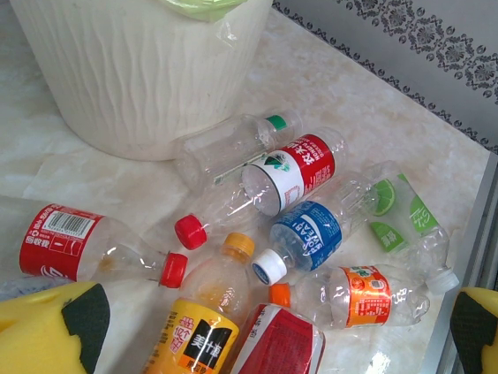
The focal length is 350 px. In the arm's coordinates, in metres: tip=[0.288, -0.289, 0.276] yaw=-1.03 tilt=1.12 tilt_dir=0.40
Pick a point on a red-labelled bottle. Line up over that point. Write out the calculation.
Red-labelled bottle: pixel (296, 168)
Going straight down, the gripper lands: below the image
Offset right in the image ≈ 0.073 m
Offset up in the image ≈ 0.202 m
Image right, in the arm's axes = (cos(yaw), sin(yaw)) = (cos(-1.03), sin(-1.03)) = (0.515, -0.857)
Image up, in the arm's axes = (-sin(yaw), cos(yaw)) = (0.857, 0.515)
Move = offset right * image right + offset up * image up = 0.073 * (0.515, -0.857) + 0.202 * (0.857, 0.515) = (0.211, 0.041) m
Goal = tip + move = (0.288, -0.289) + (0.211, 0.041) = (0.499, -0.248) m
Length of the move = sqrt(0.211^2 + 0.041^2) = 0.215 m
Lined up to begin with (within 0.02 m)? 0.215 >= 0.02, so no
